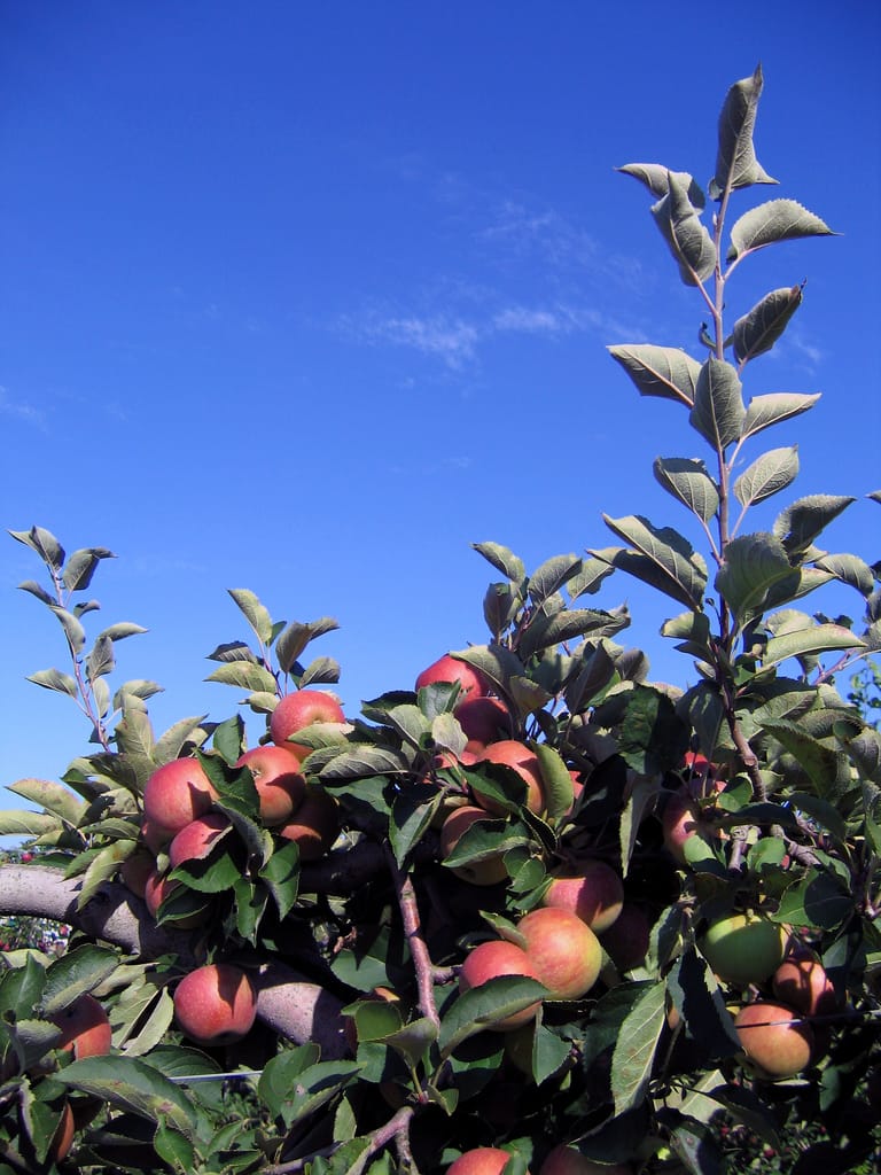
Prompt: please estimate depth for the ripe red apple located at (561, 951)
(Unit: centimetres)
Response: 105.5 centimeters.

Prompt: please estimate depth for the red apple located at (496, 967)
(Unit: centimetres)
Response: 104.6 centimeters.

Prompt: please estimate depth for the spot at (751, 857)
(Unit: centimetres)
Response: 104.4 centimeters.

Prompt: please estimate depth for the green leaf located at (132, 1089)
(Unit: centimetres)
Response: 105.4 centimeters.

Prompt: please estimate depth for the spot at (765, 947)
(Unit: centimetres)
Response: 103.1 centimeters.

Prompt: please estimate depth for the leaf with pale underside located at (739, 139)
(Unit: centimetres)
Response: 109.4 centimeters.

